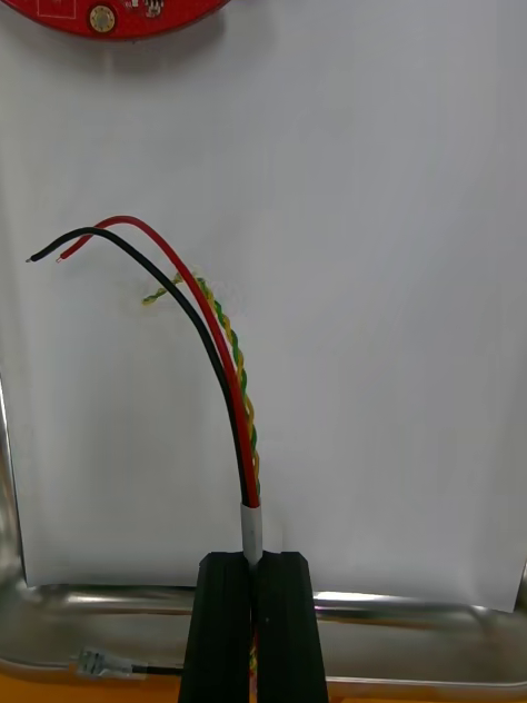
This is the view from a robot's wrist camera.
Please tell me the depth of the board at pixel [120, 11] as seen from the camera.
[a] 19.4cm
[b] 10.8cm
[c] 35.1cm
b
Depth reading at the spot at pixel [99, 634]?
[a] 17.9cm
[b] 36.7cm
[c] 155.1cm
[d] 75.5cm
a
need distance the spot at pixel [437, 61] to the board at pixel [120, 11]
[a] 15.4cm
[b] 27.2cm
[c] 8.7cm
c
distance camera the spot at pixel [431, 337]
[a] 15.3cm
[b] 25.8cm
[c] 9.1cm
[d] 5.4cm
a
